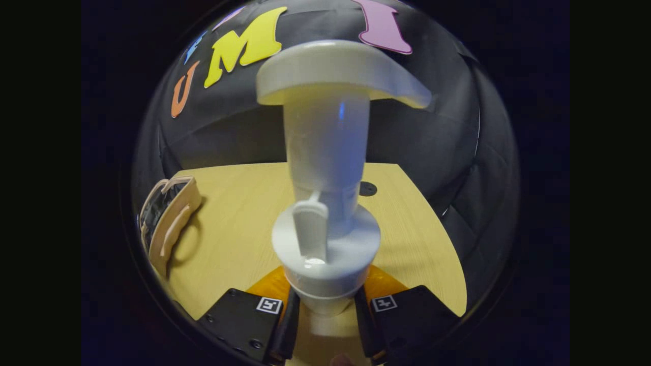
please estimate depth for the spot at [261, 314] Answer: 2.4 inches.
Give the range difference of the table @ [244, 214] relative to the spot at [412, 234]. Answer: 2.2 inches.
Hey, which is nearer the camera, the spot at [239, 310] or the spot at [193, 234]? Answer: The spot at [239, 310].
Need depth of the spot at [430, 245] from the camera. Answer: 9.0 inches.
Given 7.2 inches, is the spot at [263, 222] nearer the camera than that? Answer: Nope.
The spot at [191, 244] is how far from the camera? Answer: 9.1 inches.
